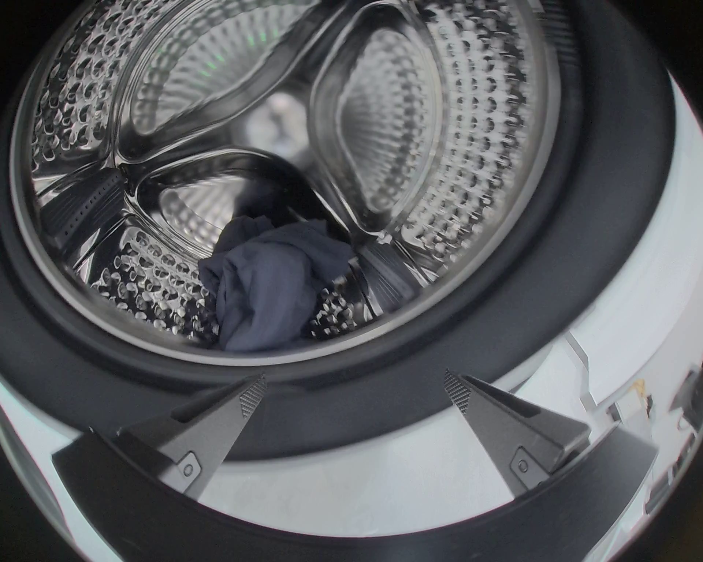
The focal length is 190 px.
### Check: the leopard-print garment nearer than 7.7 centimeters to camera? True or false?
I don't see the leopard-print garment anywhere in the frame.

### In this photo, does the surface at <264, 217> lie less than 50 centimeters from the point the shot was taken from? True or false?
True

### What's the distance from my viewpoint to the surface at <268, 140>?
18.6 centimeters

### Compute the norm of the vector from the crumpled dark blue cloth garment at <263, 287> to the surface at <308, 130>.
19.5 centimeters

